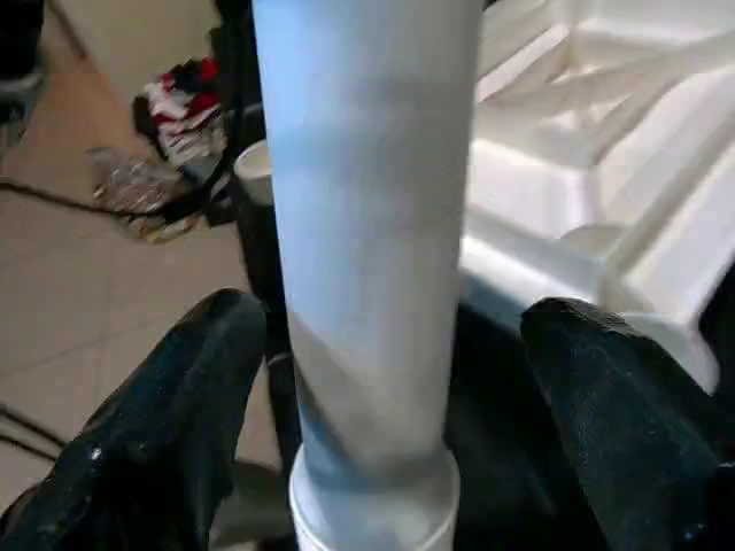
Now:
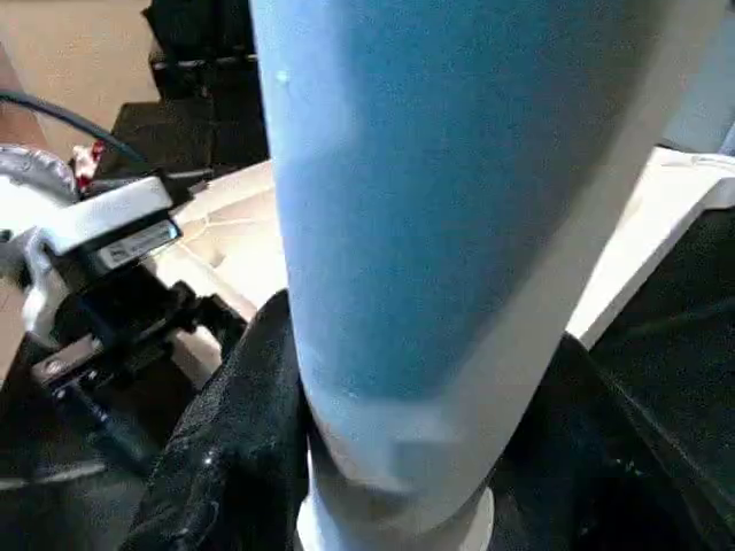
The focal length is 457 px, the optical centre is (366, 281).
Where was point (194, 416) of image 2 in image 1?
on the gripper
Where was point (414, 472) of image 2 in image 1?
out of view
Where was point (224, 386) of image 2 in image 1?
on the gripper
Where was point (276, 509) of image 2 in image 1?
on the gripper
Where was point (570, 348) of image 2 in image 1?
on the gripper
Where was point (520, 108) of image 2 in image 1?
out of view
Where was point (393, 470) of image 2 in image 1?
out of view
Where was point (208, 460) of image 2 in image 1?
on the gripper
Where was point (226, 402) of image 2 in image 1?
on the gripper
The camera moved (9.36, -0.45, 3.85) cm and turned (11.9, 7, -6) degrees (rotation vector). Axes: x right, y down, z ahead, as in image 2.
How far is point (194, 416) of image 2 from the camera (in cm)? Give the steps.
In image 1: it moves with the camera, so can't triangulate
Depth by eye ≈ 6.5 cm
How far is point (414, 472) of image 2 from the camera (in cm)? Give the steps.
In image 1: out of view, so can't triangulate
Depth by eye ≈ 7.4 cm
